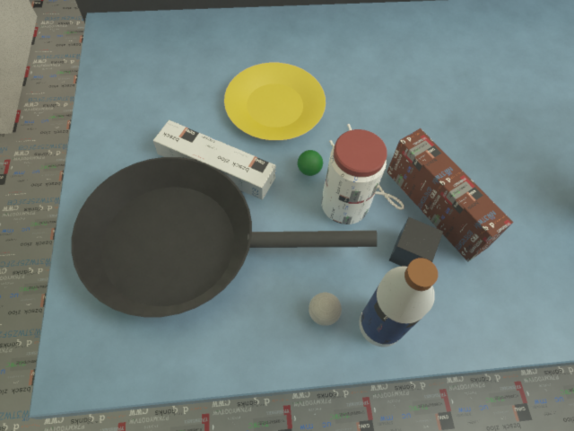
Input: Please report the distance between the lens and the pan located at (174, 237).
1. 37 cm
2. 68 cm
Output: 2.
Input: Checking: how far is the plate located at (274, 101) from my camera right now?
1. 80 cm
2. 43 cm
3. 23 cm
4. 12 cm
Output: 1.
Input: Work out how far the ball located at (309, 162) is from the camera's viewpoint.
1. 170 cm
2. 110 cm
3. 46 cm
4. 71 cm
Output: 4.
